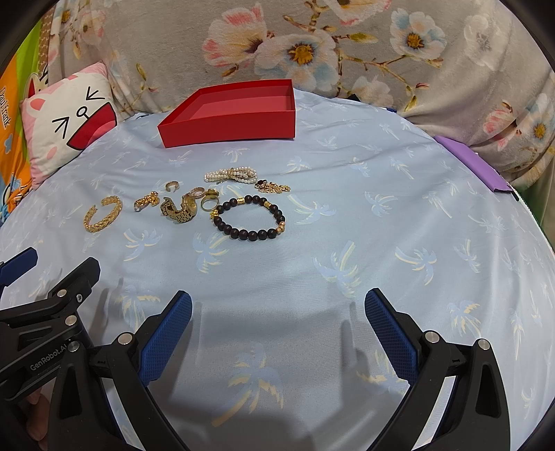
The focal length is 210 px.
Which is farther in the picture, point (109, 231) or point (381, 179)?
point (381, 179)

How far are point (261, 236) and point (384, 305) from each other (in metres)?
0.115

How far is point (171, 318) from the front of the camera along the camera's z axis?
8.6cm

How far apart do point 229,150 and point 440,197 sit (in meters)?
0.321

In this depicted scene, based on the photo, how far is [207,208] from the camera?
0.697 ft

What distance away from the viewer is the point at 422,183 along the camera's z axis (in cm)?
26.7

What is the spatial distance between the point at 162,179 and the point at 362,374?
0.305 metres

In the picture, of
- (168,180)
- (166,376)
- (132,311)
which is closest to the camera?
(166,376)

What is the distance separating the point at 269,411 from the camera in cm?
8.9

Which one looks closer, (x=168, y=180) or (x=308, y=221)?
(x=308, y=221)

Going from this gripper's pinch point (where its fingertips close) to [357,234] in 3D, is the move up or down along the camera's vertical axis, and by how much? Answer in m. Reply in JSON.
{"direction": "up", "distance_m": 0.036}

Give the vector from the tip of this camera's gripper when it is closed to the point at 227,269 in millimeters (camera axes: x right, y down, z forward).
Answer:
(-41, -9, 30)

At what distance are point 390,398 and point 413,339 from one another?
0.068 meters

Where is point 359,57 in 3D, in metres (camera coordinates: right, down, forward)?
(0.209, -0.455, 0.385)

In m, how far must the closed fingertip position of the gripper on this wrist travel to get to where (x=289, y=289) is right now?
0.020

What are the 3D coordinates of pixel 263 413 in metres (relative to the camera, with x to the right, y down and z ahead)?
(-0.008, 0.100, 0.089)

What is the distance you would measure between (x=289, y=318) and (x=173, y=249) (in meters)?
0.114

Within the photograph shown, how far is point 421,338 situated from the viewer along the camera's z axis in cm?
6.3

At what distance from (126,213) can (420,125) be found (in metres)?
0.700

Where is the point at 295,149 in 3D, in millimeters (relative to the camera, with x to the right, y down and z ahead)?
(26, -130, 314)

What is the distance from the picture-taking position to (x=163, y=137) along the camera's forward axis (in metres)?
0.319

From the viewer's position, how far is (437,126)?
0.439 m

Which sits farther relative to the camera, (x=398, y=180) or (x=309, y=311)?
(x=398, y=180)

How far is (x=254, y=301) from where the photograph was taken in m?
0.141

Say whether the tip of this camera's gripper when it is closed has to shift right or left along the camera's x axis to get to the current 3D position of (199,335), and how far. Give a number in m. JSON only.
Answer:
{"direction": "left", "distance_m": 0.052}

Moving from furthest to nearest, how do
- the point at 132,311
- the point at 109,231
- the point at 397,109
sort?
the point at 397,109, the point at 109,231, the point at 132,311

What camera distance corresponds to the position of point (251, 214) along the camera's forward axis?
8.07 inches
